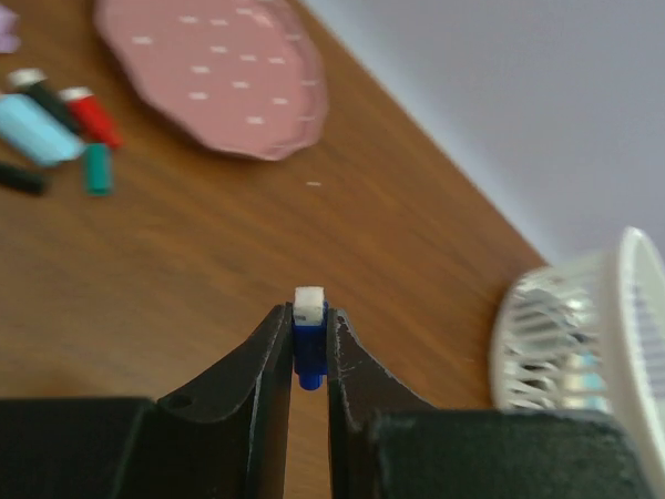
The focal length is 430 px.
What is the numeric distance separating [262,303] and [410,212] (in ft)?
0.781

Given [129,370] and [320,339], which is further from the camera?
[129,370]

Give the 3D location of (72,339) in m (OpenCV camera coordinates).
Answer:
(-0.140, 0.049, 0.231)

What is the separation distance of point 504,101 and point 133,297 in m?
0.492

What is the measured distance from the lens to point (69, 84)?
27.1cm

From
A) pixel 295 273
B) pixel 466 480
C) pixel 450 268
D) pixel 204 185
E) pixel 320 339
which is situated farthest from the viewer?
pixel 450 268

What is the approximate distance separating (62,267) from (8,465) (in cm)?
24.4

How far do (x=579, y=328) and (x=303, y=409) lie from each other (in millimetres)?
367

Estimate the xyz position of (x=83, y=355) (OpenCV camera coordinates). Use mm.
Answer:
(-135, 57, 233)

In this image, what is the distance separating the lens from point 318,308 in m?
0.136

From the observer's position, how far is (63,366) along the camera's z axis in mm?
225

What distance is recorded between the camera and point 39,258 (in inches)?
9.13

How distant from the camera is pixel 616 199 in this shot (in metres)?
0.634

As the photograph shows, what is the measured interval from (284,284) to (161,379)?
11.7 cm

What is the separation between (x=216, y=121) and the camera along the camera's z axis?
1.084 feet

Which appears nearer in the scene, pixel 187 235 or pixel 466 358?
pixel 187 235

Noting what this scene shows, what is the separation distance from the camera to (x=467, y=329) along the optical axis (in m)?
0.501

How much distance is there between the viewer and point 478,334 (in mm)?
514

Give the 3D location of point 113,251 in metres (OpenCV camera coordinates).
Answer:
(-0.132, 0.001, 0.260)

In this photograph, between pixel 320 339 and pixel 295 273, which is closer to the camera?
pixel 320 339

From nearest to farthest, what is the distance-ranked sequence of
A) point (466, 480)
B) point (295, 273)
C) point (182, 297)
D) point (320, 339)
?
1. point (466, 480)
2. point (320, 339)
3. point (182, 297)
4. point (295, 273)

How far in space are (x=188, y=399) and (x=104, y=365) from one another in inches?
7.70

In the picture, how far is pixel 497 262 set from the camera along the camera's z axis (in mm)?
606
